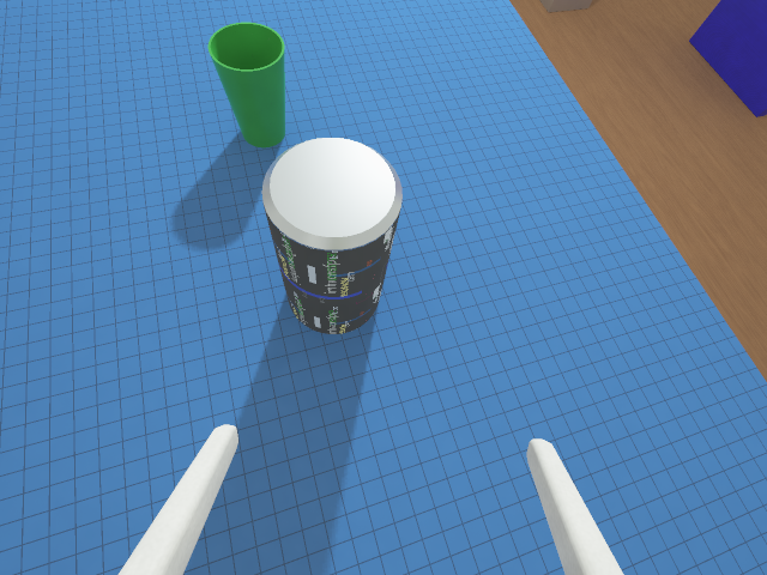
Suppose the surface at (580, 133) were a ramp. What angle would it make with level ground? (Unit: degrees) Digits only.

0

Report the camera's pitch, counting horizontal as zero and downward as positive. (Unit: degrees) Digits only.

64

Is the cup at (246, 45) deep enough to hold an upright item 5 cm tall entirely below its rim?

Yes

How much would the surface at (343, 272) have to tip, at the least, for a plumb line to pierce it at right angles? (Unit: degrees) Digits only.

90

